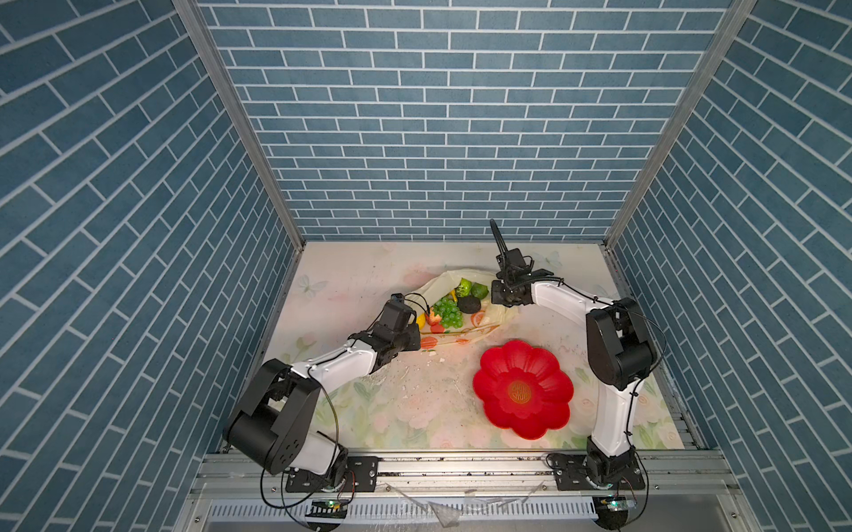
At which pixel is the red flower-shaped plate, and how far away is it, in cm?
(522, 388), 88.0 cm
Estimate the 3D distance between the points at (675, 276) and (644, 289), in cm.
16.2
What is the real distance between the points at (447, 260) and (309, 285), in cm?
48.2
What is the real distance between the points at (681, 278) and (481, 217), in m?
0.635
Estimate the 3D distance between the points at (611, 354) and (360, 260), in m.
0.877
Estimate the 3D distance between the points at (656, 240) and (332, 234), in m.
1.114
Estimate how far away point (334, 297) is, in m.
1.070
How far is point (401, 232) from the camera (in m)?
1.243
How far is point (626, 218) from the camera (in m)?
1.174
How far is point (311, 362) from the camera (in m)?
0.519
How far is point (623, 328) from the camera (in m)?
0.588
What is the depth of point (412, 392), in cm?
87.9
